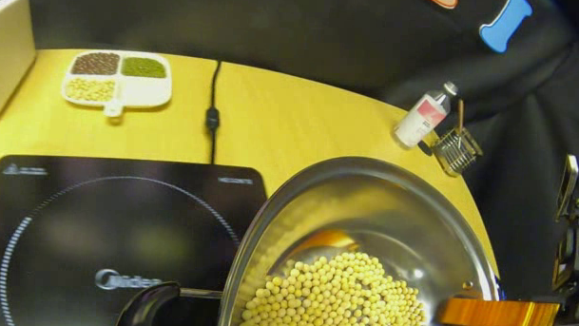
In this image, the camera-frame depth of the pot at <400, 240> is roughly 9.8 inches.
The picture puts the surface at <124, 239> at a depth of 7.3 inches.
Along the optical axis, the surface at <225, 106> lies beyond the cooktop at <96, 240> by 6.8 inches.
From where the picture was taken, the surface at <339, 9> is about 15.6 inches away.
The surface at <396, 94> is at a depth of 22.5 inches.
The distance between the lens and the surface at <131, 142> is 10.2 inches.
